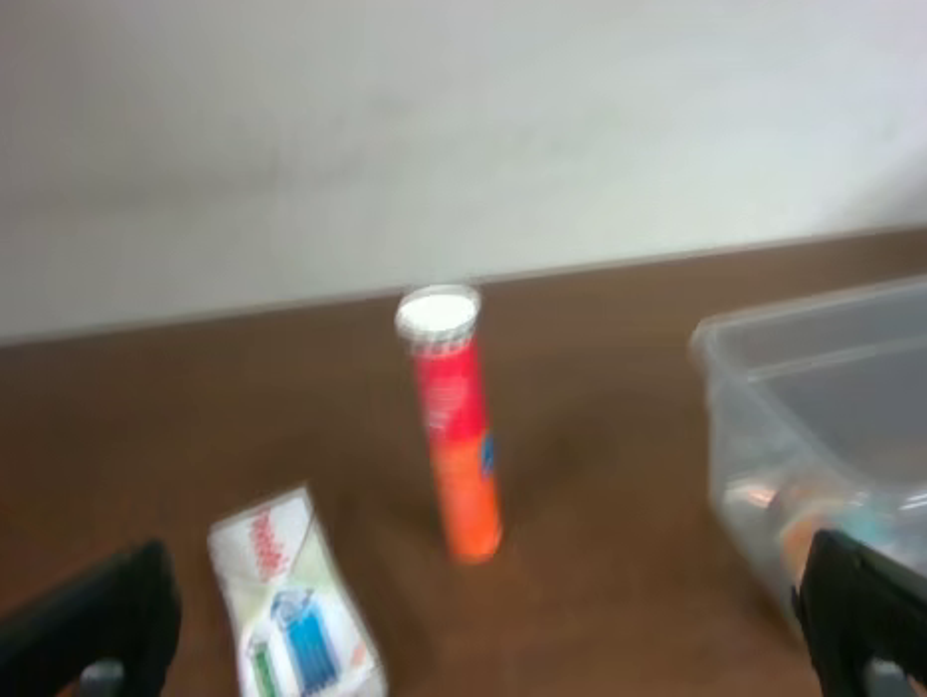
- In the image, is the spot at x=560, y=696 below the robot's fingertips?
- Yes.
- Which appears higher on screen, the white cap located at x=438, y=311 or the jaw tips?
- The white cap located at x=438, y=311.
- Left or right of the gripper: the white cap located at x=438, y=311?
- Left.
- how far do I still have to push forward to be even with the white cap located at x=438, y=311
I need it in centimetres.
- Approx. 17.8 centimetres.
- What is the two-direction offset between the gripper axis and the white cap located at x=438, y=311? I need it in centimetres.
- 2.3 centimetres left / 3.7 centimetres down.
